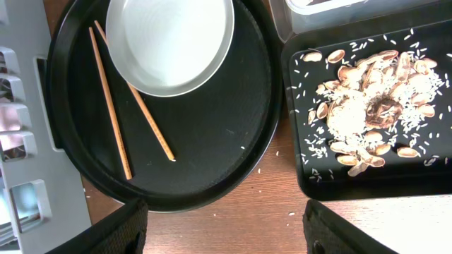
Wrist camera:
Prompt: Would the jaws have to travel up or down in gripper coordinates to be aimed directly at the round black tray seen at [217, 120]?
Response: down

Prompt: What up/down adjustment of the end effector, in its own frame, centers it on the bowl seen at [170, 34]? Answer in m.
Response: up: 0.055

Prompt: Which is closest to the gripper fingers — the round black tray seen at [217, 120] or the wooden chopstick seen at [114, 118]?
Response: round black tray

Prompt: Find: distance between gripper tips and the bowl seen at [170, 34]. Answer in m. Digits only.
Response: 0.292

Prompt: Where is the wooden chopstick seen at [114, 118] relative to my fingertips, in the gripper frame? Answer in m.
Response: left: 0.171 / down: 0.064 / forward: 0.252

